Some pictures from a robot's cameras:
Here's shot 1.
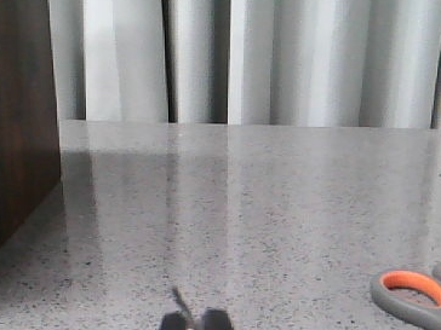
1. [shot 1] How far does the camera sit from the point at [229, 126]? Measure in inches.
Approximately 29.6 inches.
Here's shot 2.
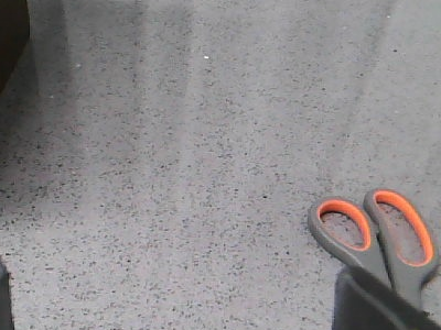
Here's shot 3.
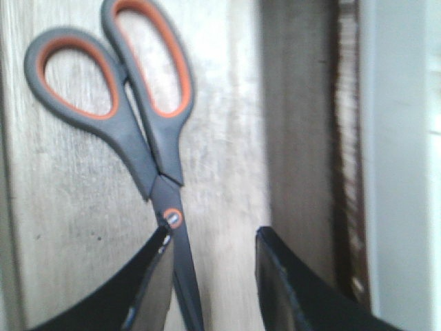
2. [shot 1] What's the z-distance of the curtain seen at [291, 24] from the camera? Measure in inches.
Approximately 29.0 inches.
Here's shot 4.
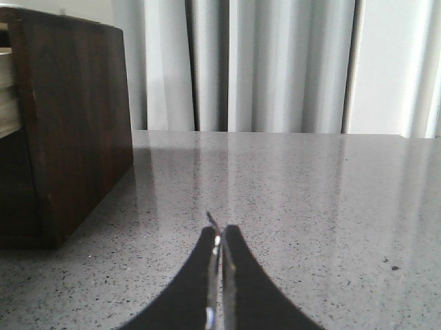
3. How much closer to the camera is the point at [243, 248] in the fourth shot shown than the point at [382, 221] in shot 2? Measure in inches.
10.6 inches.
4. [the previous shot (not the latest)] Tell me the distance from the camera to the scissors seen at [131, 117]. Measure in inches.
Approximately 7.1 inches.
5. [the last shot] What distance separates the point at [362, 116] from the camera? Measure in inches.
Approximately 28.8 inches.
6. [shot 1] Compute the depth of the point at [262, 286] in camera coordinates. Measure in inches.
Approximately 14.1 inches.
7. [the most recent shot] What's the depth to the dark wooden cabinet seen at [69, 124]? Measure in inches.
Approximately 12.9 inches.
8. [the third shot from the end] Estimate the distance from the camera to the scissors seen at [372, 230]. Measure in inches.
Approximately 14.1 inches.
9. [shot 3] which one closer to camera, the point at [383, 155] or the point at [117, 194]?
The point at [383, 155].
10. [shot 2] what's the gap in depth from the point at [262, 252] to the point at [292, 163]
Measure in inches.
Approximately 2.6 inches.
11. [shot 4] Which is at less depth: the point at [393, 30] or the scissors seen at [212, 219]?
The scissors seen at [212, 219].
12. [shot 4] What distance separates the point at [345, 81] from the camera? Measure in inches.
Approximately 28.4 inches.
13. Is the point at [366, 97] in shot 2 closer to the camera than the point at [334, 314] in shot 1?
Nope.
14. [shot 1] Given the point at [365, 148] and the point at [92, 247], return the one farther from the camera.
The point at [365, 148].
